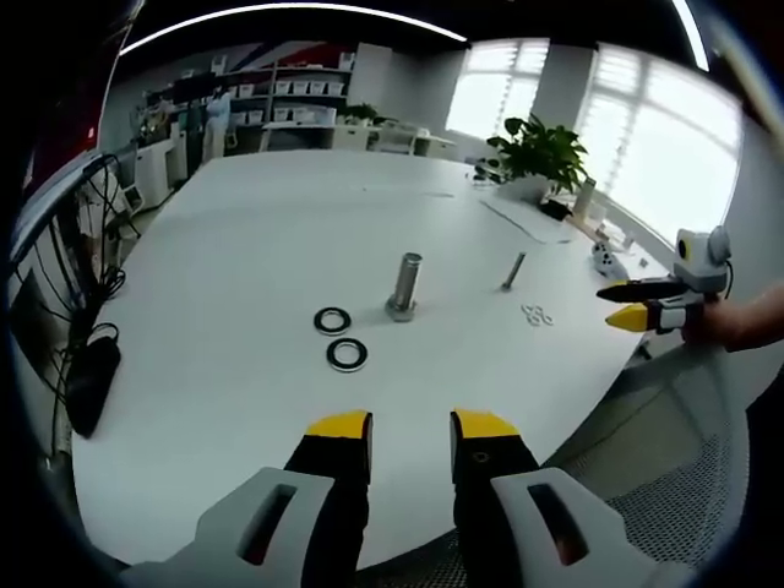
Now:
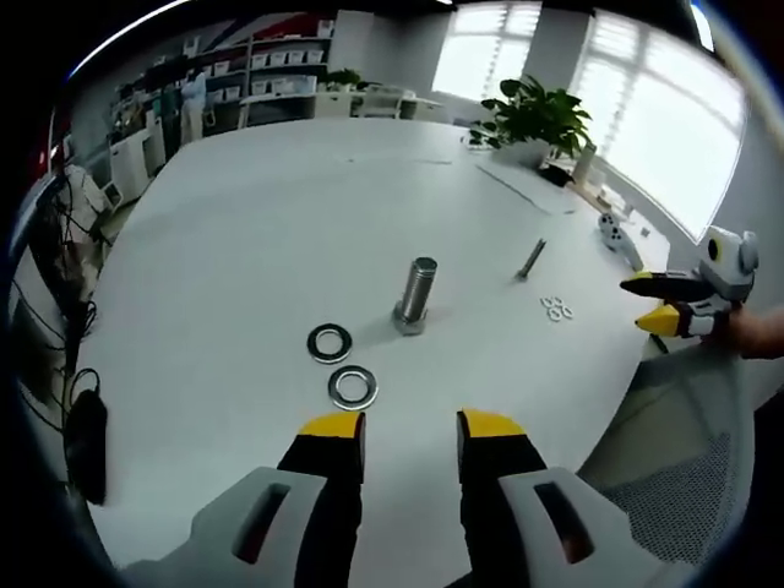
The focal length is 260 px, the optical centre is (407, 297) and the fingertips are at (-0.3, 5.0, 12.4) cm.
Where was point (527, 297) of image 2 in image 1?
[509, 304]
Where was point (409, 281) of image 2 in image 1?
[401, 273]
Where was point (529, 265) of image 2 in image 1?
[512, 276]
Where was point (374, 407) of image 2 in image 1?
[365, 370]
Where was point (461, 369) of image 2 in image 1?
[442, 352]
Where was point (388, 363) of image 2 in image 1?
[380, 341]
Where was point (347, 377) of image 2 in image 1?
[344, 346]
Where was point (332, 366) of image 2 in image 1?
[332, 337]
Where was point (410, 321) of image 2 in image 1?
[402, 309]
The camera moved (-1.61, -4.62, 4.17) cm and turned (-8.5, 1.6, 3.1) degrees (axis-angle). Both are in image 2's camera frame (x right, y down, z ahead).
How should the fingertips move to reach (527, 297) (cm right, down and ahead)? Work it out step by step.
In image 1: (509, 304)
Lens distortion: small
With the camera's turn undone = (509, 304) rotated by (8.5, -1.6, -3.1) degrees = (501, 260)
Parallax in y = 260 - 297 = -37 px
Pixels from centre = 260 - 297 = -37 px
Depth = (focal length · move down - pixels from centre · move ahead) / parallax = (260 · (-4.62) - (-37) · 4.17) / (-37) = (-1201.2 - (-154.29)) / (-37) = -1046.91 / (-37) = 28.3 cm
Right of the camera ≈ 14.2 cm
Down from the camera ≈ -0.1 cm
From the fingertips = (right, down, depth) - fingertips = (14.2, -0.1, 28.3) - (-0.3, 5.0, 12.4) = (14.5, -5.1, 15.9) cm
If I closed now, would that point be between the fingertips? no
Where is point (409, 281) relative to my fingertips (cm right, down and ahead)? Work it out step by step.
In image 1: (401, 273)
Lens distortion: small
With the camera's turn undone = (401, 273) rotated by (8.5, -1.6, -3.1) degrees = (391, 234)
Parallax in y = 234 - 281 = -47 px
Pixels from centre = 234 - 297 = -63 px
Depth = (focal length · move down - pixels from centre · move ahead) / parallax = (260 · (-4.62) - (-63) · 4.17) / (-47) = (-1201.2 - (-262.71)) / (-47) = -938.49 / (-47) = 20.0 cm
Right of the camera = (x - centre x) · depth / focal length = (409 - 407) · 20.0 / 260 = 0.2 cm
Down from the camera = (y - centre y) · depth / focal length = (281 - 297) · 20.0 / 260 = -1.2 cm
From the fingertips = (right, down, depth) - fingertips = (0.2, -1.2, 20.0) - (-0.3, 5.0, 12.4) = (0.5, -6.2, 7.6) cm
If I closed now, would that point be between the fingertips? no
